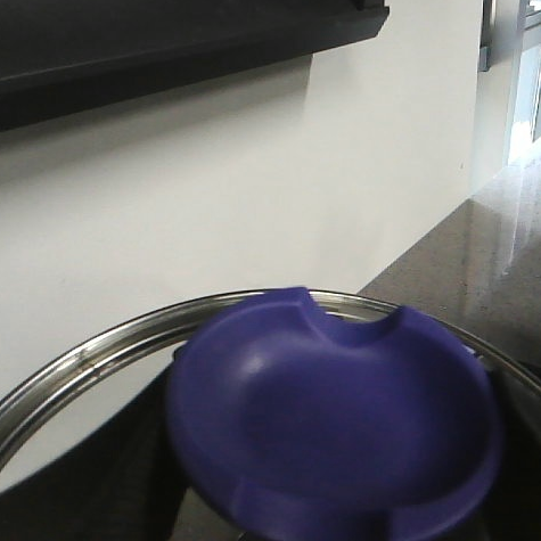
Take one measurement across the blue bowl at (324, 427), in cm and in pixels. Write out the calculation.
Physical span ≈ 5.2 cm
Edge pixels: (166, 414), (498, 414)
Span in pixels = 498 − 166 = 332 px
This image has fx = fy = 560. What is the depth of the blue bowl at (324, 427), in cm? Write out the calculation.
Depth = focal length × physical span / span in pixels = 560 × 5.2 / 332 = 8.8 cm
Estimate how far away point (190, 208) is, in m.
0.414
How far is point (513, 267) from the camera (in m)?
0.704
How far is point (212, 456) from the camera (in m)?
0.081
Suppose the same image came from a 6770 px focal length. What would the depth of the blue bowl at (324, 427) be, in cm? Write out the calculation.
Depth = focal length × physical span / span in pixels = 6770 × 5.2 / 332 = 106.0 cm
